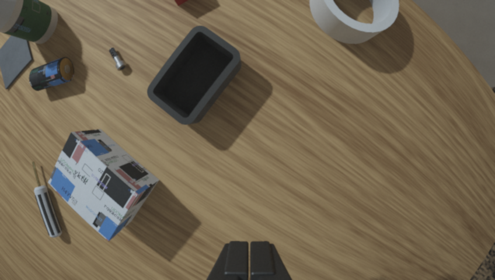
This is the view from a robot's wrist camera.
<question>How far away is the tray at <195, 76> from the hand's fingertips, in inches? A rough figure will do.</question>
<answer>9</answer>
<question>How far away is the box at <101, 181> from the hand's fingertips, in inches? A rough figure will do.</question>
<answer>7</answer>
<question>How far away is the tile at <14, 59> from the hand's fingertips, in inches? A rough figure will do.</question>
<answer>17</answer>
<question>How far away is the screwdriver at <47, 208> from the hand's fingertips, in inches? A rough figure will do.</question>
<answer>13</answer>
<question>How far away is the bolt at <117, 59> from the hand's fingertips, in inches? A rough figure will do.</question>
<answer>11</answer>
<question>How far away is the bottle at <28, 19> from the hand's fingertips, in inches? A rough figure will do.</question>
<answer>14</answer>
